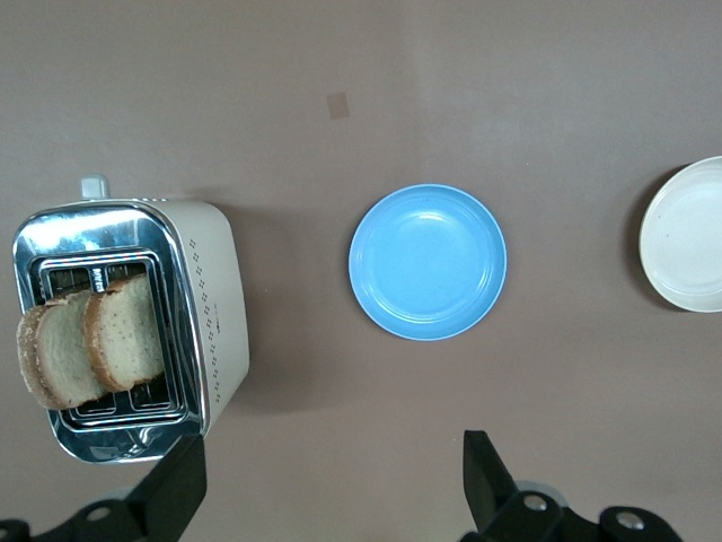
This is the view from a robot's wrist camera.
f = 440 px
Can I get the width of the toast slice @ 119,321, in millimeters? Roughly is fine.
Roughly 68 mm
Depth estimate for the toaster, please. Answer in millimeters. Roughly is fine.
Roughly 380 mm
